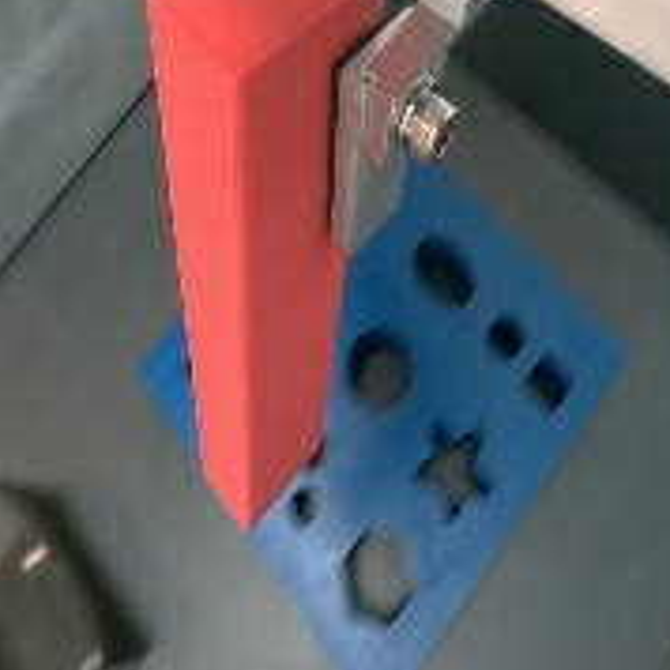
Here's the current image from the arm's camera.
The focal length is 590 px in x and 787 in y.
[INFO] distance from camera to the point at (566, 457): 0.418 m
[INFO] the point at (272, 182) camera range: 0.118 m
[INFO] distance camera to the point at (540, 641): 0.398 m
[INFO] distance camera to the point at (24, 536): 0.436 m
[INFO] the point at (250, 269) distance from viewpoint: 0.129 m
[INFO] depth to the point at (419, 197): 0.413 m
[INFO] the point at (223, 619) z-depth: 0.419 m
